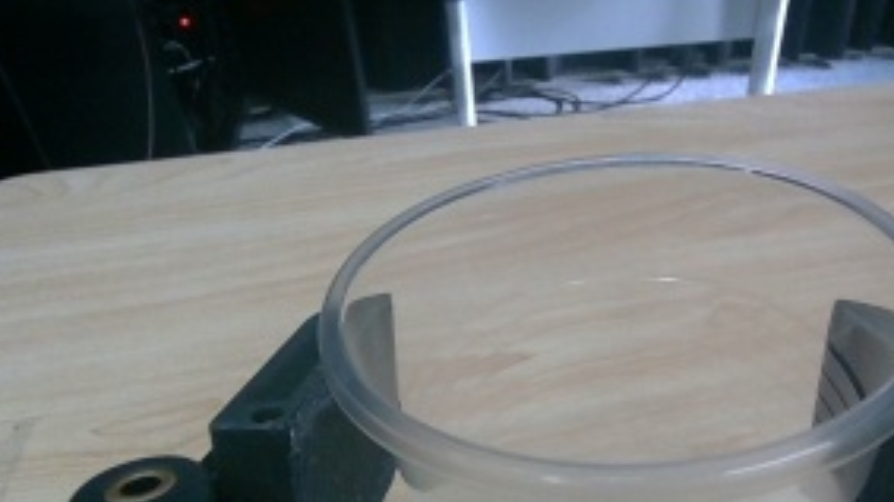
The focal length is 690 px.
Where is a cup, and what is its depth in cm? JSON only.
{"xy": [627, 434], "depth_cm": 16.2}
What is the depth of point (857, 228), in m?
0.096
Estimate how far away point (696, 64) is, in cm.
210.8
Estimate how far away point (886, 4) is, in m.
2.066
